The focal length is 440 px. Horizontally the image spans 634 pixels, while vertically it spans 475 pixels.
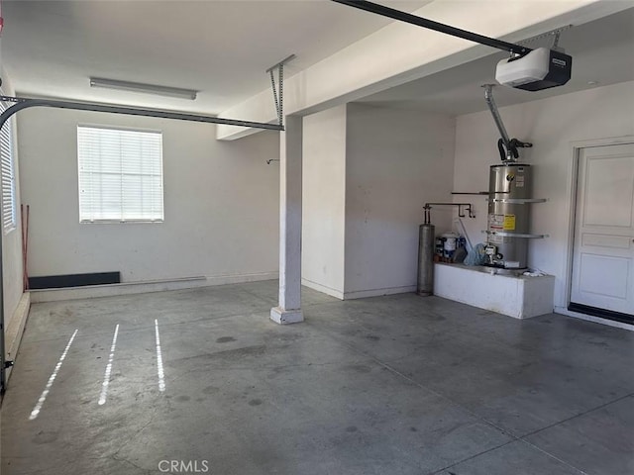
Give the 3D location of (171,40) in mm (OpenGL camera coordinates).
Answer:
(-1243, 1693, -3734)

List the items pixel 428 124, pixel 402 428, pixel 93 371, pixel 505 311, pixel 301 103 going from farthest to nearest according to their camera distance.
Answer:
pixel 428 124 → pixel 505 311 → pixel 301 103 → pixel 93 371 → pixel 402 428

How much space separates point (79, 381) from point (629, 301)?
5710 millimetres

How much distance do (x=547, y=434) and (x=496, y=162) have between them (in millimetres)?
4488

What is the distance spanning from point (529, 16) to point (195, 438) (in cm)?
306

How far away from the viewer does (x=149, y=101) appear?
618 cm

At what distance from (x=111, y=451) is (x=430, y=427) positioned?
1.91m

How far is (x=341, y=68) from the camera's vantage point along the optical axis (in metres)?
3.99

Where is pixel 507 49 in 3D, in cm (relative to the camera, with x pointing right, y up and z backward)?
(108, 106, -246)

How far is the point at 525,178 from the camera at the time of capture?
228 inches

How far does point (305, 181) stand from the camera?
6988 mm

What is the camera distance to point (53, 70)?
15.7ft

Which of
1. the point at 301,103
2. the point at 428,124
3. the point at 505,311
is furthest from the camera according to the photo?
the point at 428,124

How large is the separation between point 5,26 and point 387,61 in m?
3.06

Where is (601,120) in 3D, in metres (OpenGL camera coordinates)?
(3.38, 1.39, -5.18)

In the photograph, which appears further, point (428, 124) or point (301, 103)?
point (428, 124)

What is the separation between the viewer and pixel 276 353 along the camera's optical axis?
4051 millimetres

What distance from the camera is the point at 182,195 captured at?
23.4 feet

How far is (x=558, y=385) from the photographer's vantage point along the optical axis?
11.3 ft

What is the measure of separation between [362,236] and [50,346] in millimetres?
3994

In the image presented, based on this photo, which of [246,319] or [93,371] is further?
[246,319]

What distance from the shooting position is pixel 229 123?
13.9 ft

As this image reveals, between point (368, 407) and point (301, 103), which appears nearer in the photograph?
point (368, 407)
